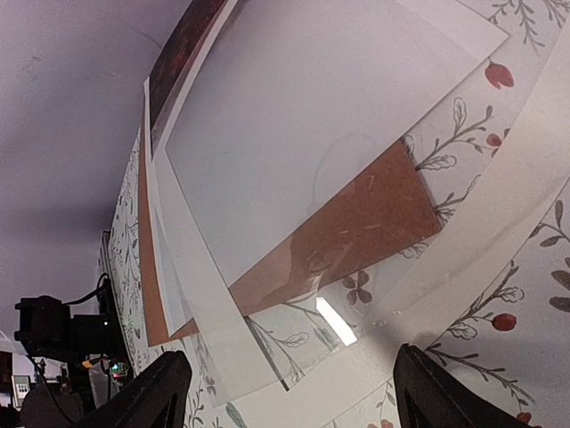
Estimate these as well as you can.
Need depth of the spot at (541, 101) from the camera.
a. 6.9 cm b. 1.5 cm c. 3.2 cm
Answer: a.
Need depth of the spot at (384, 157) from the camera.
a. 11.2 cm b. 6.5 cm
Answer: a.
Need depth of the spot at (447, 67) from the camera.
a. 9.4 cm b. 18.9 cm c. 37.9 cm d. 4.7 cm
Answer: a.
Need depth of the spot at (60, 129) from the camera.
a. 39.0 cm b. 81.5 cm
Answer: a.
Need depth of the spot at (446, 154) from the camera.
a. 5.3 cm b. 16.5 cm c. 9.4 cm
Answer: c.
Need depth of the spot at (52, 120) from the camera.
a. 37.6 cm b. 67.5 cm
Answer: a.
